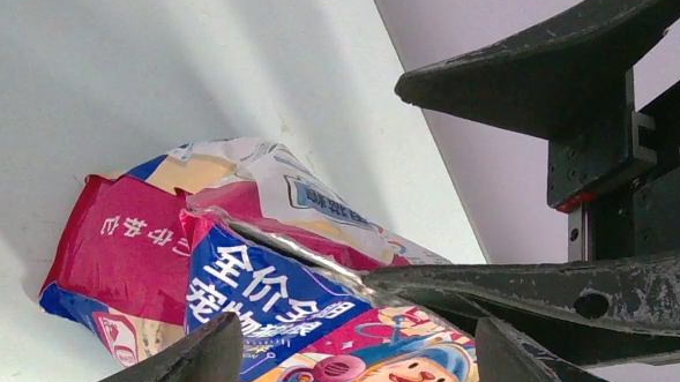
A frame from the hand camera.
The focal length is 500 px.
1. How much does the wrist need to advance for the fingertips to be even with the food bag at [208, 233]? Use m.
0.058m
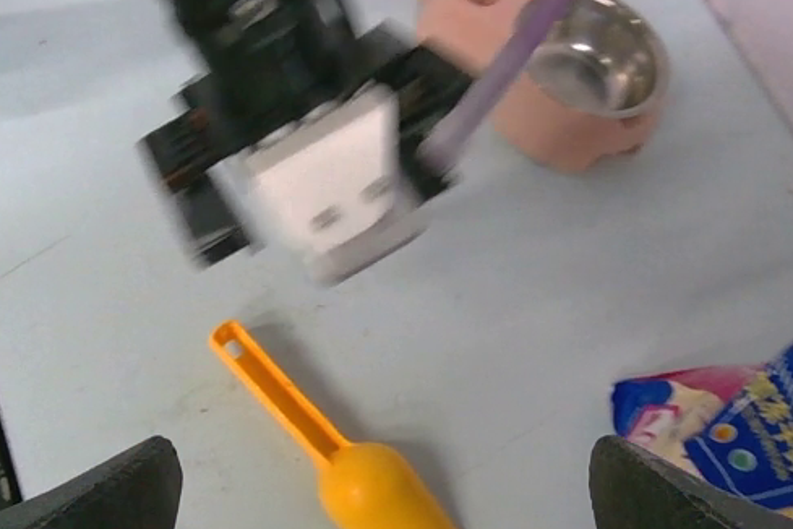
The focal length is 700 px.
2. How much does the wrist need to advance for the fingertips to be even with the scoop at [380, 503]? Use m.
0.124m
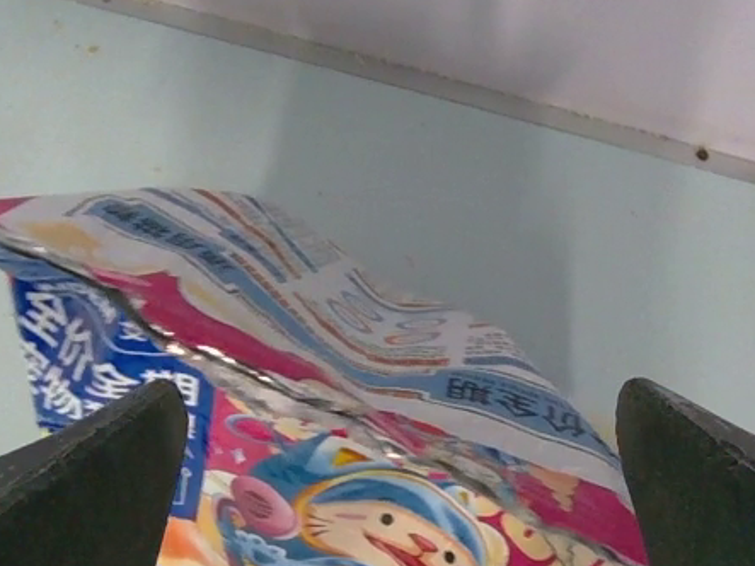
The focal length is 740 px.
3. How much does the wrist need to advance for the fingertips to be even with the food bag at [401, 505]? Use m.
0.031m
